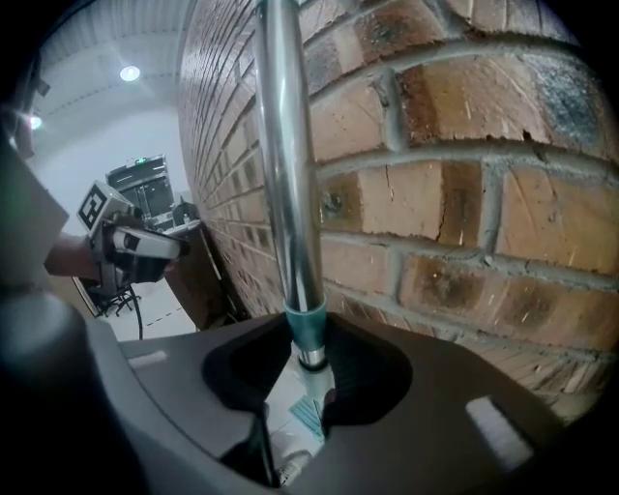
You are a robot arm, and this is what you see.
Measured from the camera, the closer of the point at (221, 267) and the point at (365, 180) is the point at (365, 180).
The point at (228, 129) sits 22.2 centimeters from the camera.
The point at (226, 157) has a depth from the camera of 27.3 centimeters.
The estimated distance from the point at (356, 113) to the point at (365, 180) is 4.7 centimeters.
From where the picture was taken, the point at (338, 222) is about 12.5 centimeters away.
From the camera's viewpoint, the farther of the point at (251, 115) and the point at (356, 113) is the point at (251, 115).
